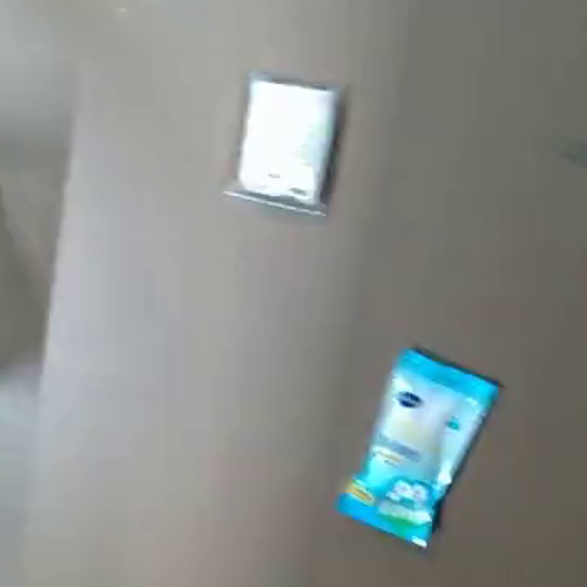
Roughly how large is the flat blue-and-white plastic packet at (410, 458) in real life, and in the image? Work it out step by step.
Actual size ~ 17.9 cm
Edges: (379, 530), (453, 363)
Apparent size = sqrt((453 - 379)**2 + (530 - 363)**2) = 183 px
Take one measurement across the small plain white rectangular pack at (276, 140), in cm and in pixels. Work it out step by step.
Actual size ~ 8.9 cm
Edges: (242, 133), (337, 153)
Apparent size = sqrt((337 - 242)**2 + (153 - 133)**2) = 97 px
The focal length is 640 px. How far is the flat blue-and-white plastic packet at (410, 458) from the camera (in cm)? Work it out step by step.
Depth = focal length * actual size / apparent size = 640 * 17.9 / 183 = 62.6 cm
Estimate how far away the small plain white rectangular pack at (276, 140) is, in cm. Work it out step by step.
Depth = focal length * actual size / apparent size = 640 * 8.9 / 97 = 58.7 cm
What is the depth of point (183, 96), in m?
0.59
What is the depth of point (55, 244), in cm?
63.5
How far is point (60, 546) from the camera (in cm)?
69.4
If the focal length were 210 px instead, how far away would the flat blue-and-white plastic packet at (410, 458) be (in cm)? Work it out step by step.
Depth = focal length * actual size / apparent size = 210 * 17.9 / 183 = 20.5 cm
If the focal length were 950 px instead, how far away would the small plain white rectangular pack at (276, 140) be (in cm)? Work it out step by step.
Depth = focal length * actual size / apparent size = 950 * 8.9 / 97 = 87.2 cm
